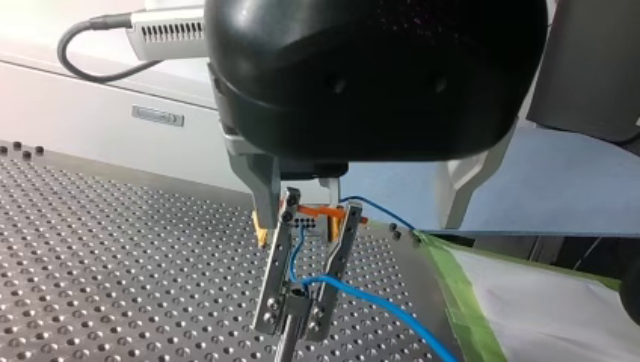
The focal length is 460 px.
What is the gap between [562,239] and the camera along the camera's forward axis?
3.872 ft

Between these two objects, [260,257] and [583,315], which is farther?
[583,315]

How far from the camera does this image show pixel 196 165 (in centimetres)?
109.5

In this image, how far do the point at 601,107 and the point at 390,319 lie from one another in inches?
37.00

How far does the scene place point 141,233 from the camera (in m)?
0.47

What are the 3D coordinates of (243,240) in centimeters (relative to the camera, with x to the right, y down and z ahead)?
(-9.0, 5.0, 50.9)

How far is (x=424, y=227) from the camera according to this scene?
69.1cm

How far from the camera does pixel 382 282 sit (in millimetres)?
490

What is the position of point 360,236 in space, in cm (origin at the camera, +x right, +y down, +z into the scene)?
(4.6, 5.4, 60.3)

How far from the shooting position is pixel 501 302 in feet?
1.71

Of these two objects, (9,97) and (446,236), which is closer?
(446,236)

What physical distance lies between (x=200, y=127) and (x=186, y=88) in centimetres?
9.3

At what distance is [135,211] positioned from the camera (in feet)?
1.69

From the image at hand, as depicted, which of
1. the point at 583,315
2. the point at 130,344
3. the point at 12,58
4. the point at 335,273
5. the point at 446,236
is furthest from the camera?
the point at 12,58

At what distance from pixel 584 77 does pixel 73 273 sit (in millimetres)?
1175

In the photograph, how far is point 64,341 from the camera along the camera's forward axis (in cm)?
30.3

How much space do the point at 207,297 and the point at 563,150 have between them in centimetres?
85.4

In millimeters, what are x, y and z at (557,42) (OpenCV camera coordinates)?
(601, -394, 1190)

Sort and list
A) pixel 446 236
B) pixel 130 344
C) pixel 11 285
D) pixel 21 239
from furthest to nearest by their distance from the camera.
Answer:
pixel 446 236 → pixel 21 239 → pixel 11 285 → pixel 130 344

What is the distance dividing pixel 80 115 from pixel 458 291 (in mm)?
950

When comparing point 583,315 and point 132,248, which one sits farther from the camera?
point 583,315

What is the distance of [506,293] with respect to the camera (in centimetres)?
54.6

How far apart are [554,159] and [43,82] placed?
112.0 cm
